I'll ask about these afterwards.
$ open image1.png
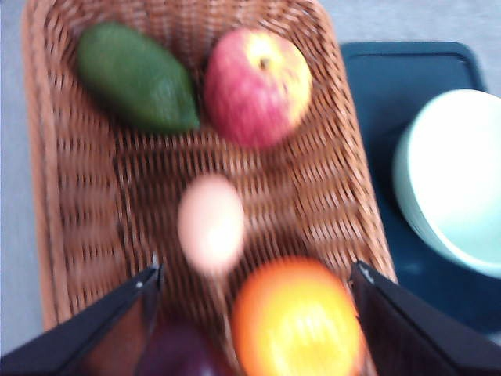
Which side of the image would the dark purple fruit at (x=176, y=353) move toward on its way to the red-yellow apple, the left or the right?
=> right
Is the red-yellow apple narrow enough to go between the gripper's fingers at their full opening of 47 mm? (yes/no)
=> No.
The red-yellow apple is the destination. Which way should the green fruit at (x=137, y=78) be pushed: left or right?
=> right
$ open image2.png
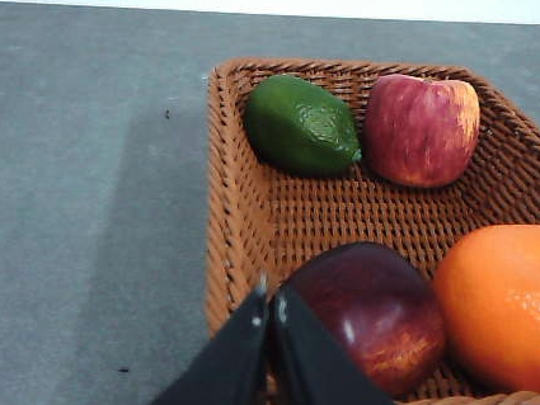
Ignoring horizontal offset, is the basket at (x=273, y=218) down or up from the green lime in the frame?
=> down
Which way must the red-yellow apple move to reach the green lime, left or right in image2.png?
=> left
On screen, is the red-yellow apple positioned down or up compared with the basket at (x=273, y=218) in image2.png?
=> up
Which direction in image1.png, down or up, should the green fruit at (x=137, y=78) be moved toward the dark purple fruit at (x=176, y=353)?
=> down
